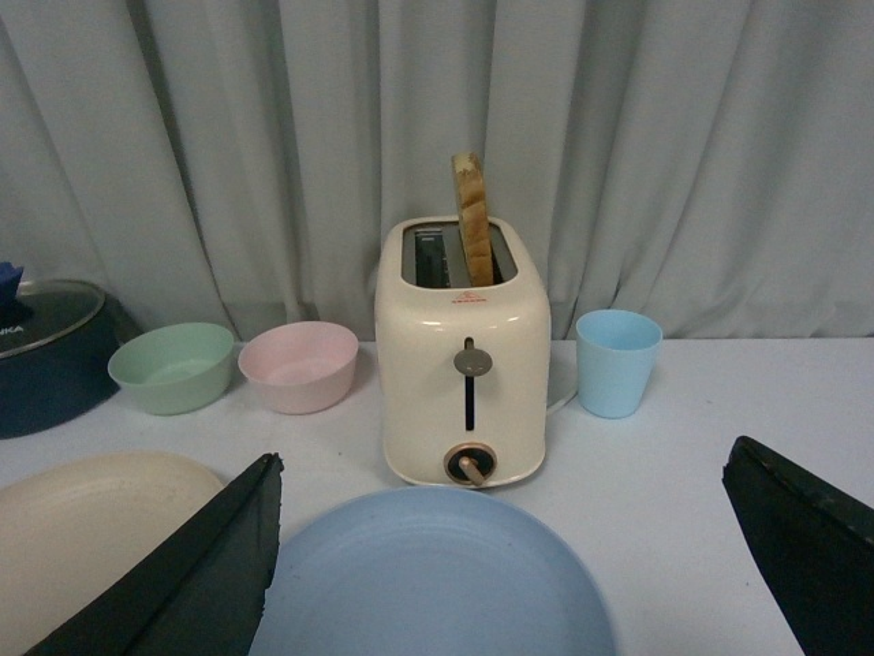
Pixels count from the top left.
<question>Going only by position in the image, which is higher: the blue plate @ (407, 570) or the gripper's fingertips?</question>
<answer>The gripper's fingertips</answer>
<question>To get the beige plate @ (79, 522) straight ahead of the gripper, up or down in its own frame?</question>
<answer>Down</answer>
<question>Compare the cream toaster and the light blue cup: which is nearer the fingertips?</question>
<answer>The cream toaster</answer>
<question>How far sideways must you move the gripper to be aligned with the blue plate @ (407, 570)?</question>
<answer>1.1 inches to the left</answer>
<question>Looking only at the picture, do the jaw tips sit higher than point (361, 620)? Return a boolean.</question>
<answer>True</answer>
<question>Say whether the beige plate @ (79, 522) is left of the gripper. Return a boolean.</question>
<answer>True</answer>
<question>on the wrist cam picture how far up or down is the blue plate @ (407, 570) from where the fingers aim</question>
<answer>9.9 inches down</answer>
